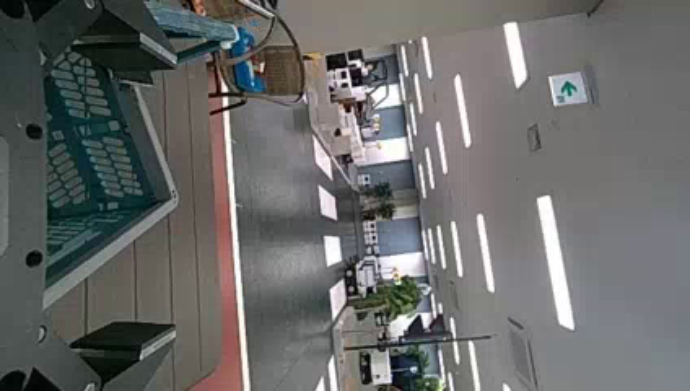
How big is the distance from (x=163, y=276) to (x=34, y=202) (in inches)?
21.83

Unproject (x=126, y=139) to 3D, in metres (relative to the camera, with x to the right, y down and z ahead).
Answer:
(-0.214, -0.057, 0.339)

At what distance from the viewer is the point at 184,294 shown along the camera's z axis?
0.636 meters

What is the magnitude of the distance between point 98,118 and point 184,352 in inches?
17.70

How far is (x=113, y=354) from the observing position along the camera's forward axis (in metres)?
0.137

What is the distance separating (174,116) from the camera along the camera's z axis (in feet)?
2.185

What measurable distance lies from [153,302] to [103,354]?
472 millimetres

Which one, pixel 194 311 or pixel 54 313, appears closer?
pixel 54 313

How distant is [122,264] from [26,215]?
479 mm

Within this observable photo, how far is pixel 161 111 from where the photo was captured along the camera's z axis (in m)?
0.626

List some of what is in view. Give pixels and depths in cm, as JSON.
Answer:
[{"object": "grey-blue slotted plastic crate", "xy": [90, 147], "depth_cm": 33.8}]

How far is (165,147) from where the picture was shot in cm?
62.2

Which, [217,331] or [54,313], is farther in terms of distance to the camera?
[217,331]

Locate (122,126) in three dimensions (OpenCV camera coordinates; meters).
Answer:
(-0.214, -0.069, 0.334)

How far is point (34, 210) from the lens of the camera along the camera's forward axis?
0.091 m

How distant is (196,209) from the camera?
2.309 feet

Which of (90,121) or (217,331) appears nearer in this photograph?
(90,121)

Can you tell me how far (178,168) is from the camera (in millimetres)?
657
